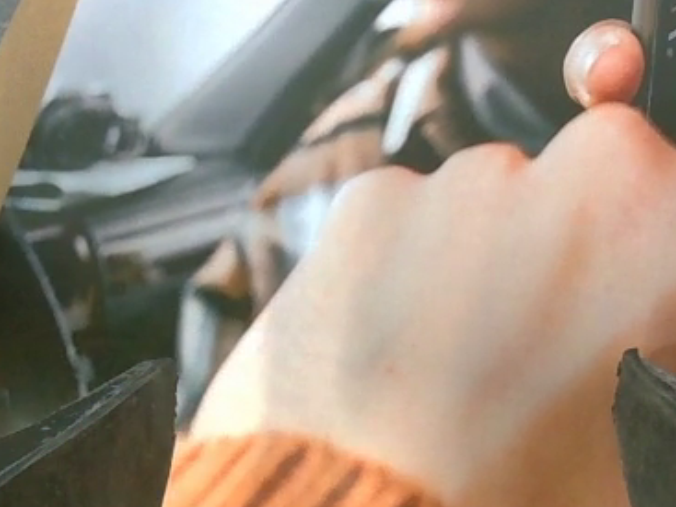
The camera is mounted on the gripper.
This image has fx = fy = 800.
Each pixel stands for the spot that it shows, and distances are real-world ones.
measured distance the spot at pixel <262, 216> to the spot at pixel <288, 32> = 1.8 in
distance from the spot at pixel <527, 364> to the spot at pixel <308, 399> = 2.0 in
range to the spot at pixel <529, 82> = 6.6 in
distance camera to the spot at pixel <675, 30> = 6.0 in
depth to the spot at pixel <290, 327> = 7.4 in
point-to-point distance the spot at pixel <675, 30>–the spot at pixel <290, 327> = 4.1 in
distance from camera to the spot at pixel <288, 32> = 7.9 in
